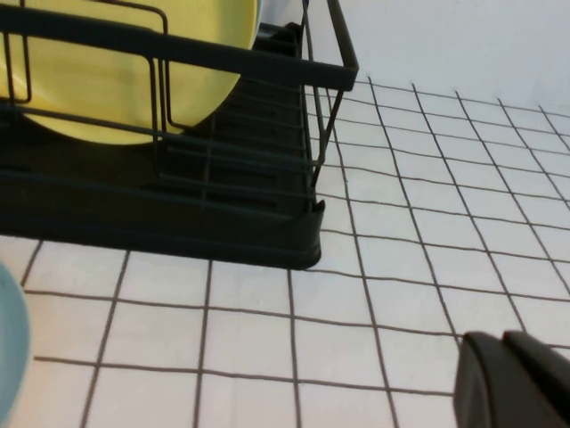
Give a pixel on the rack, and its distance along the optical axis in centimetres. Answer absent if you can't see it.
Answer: (179, 224), 28 cm
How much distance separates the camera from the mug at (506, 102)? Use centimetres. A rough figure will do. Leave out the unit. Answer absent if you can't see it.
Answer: absent
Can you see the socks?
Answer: No
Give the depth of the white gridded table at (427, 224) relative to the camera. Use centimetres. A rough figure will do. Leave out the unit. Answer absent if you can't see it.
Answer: 34
